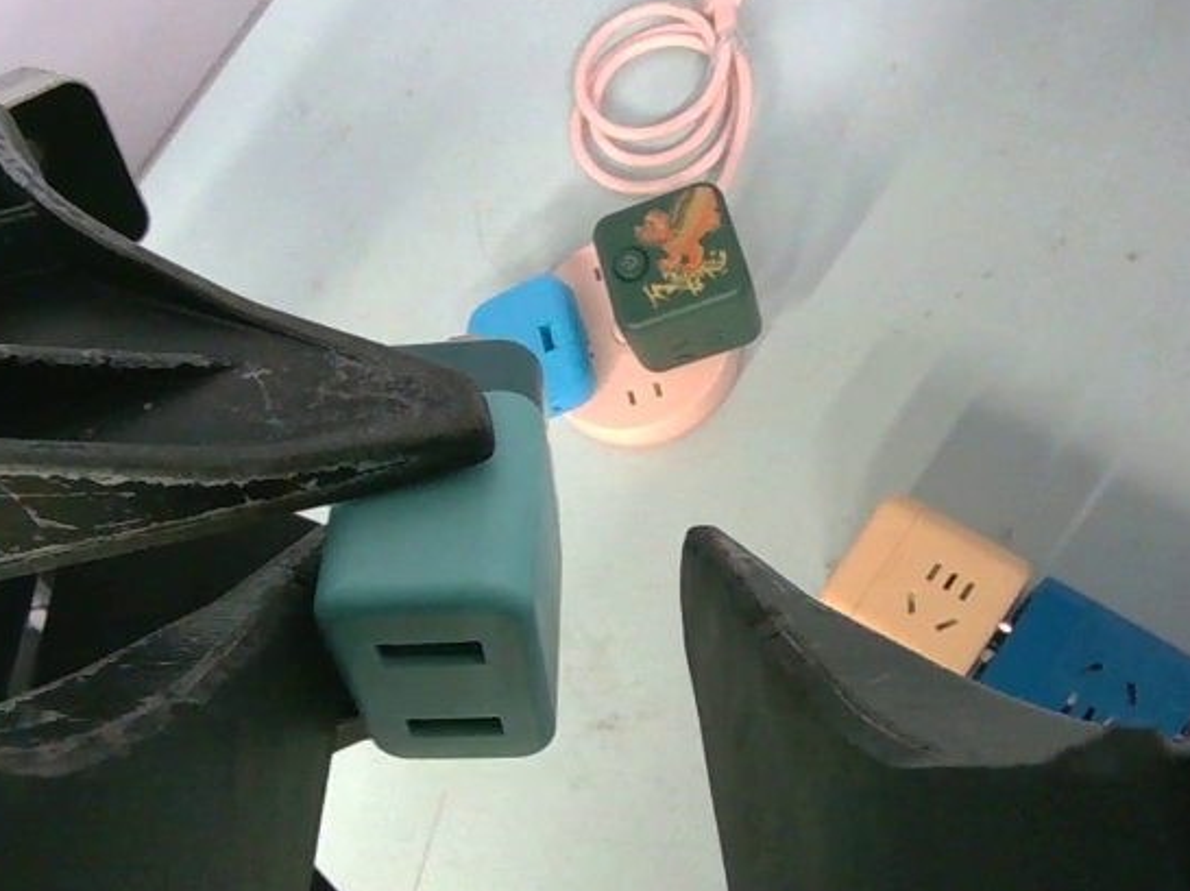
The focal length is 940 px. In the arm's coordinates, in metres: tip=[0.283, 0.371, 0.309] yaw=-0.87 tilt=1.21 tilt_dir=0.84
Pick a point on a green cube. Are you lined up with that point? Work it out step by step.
Green cube: pixel (674, 264)
Where the gripper would land, going straight down: (513, 552)
Error right in the image ≈ -0.010 m, after correcting for the viewing angle (in raw pixels, the point is right of the landing spot)
Error up in the image ≈ 0.154 m
Image right, in the arm's axes = (cos(yaw), sin(yaw)) = (cos(-0.87), sin(-0.87)) = (0.645, -0.764)
Image up, in the arm's axes = (-sin(yaw), cos(yaw)) = (0.764, 0.645)
Move = error right · image right + error up · image up = -0.010 · (0.645, -0.764) + 0.154 · (0.764, 0.645) = (0.111, 0.107) m
Goal = tip + move = (0.283, 0.371) + (0.111, 0.107) = (0.394, 0.478) m
Distance to move = √(0.111² + 0.107²) = 0.154 m
Lined up (within 0.02 m)? 0.154 ≥ 0.02, so no
